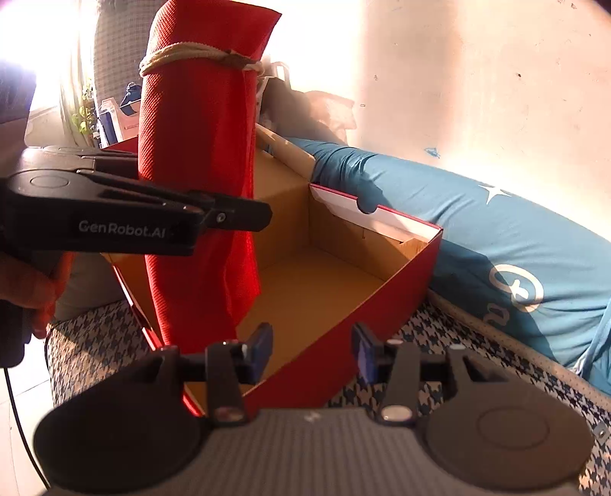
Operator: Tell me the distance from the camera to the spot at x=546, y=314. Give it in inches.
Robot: 10.4 inches
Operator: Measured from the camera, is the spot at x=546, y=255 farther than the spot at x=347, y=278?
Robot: No
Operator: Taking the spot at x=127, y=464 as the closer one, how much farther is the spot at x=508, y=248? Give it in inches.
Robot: 10.3 inches
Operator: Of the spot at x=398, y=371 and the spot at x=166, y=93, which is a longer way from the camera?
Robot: The spot at x=166, y=93
